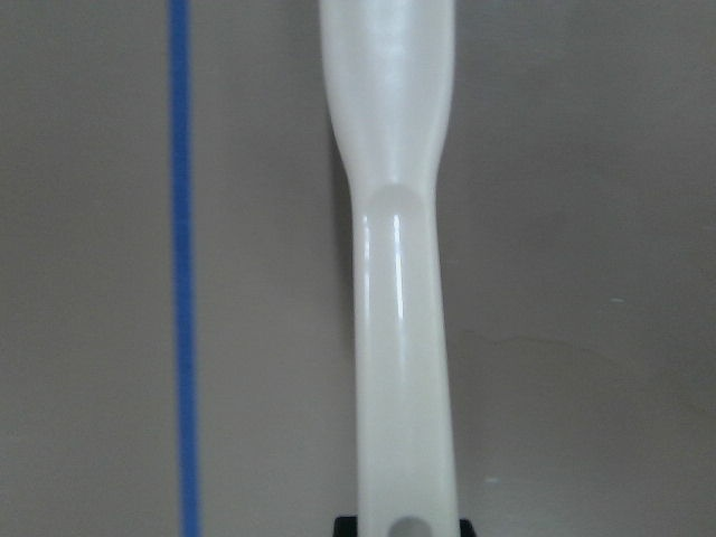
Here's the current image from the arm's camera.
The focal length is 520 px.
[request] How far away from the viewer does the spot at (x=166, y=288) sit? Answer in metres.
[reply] It's about 0.252m away.
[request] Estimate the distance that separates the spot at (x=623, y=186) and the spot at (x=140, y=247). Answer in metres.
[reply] I'd say 0.224m.
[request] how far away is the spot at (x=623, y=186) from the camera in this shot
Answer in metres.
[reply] Approximately 0.222m.
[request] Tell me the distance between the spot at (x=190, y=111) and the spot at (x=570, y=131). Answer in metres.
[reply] 0.173m or so.
